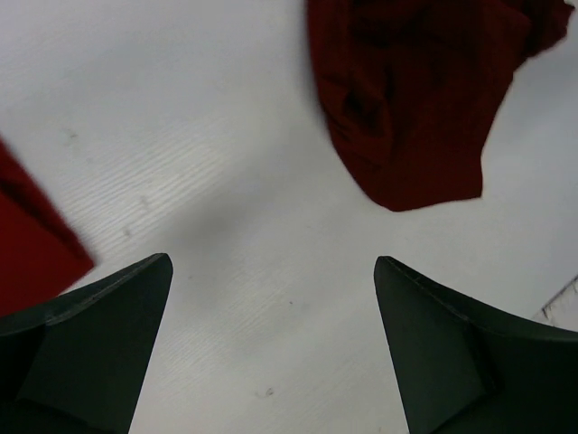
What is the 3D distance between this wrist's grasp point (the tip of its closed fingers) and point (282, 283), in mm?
176

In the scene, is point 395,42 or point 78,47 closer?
point 78,47

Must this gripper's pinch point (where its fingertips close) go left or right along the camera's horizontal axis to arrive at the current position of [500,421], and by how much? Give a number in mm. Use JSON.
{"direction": "right", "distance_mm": 48}

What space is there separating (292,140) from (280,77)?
56 millimetres

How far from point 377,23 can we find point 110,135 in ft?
0.781

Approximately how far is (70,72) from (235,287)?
0.215 metres

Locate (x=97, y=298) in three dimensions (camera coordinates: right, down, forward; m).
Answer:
(-0.051, 0.021, 0.095)

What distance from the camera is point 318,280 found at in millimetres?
330

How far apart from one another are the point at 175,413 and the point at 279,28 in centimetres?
34.7

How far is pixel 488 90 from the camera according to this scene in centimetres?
31.2

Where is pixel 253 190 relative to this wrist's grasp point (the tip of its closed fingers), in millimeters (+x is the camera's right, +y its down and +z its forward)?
(-22, -45, 160)

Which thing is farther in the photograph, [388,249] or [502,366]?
[388,249]

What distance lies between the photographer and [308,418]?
0.336 meters

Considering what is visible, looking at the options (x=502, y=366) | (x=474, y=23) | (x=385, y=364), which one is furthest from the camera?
(x=385, y=364)

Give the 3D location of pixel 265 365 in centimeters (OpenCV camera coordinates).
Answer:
(-1.9, 13.1, 32.2)

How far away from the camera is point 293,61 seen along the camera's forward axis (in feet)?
1.019

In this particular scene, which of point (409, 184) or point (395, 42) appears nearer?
point (395, 42)

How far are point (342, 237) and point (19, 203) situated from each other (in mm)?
260

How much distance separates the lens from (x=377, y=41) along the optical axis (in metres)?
0.302

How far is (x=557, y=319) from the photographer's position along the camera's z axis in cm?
40.3

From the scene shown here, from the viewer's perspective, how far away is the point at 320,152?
322 mm

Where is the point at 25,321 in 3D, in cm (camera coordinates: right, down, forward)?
(-5.9, 2.2, 7.9)

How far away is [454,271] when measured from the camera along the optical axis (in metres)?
0.366

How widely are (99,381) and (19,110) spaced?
0.258m

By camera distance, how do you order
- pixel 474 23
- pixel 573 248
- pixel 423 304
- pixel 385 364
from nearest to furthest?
pixel 423 304
pixel 474 23
pixel 385 364
pixel 573 248

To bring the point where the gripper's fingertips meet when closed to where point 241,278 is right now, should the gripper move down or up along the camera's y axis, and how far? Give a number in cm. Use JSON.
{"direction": "down", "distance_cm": 3.3}

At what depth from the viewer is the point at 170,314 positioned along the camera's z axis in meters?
0.299
